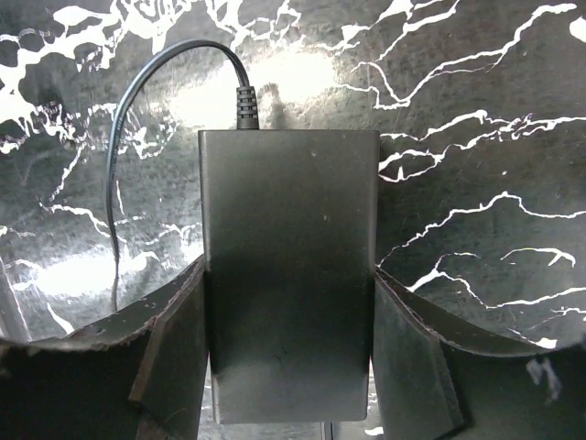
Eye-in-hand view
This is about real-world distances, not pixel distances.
est. distance point 400,246 to point 432,180: 3.0 centimeters
point 5,311 distance from viewpoint: 19.6 centimeters
point 156,141 depth from viewpoint: 16.0 centimeters
point 237,17 depth: 14.3 centimeters
est. distance point 156,141 to point 5,311: 13.4 centimeters
depth at point 400,246: 15.2 centimeters
sensor-to-point 454,291 distance: 15.2 centimeters
